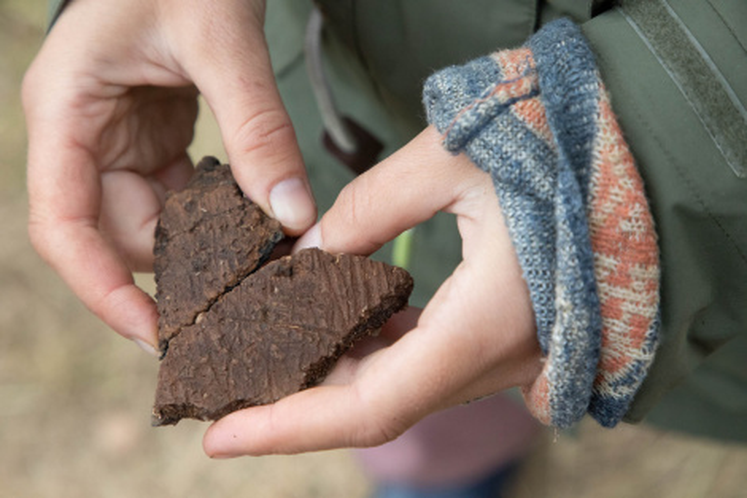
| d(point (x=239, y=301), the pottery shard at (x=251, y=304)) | 0.004m |
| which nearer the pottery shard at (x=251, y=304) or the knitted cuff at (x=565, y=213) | the knitted cuff |
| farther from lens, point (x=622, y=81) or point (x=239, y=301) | point (x=239, y=301) |
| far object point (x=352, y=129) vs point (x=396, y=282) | point (x=352, y=129) |
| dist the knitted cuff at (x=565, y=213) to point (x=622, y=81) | 0.039m |
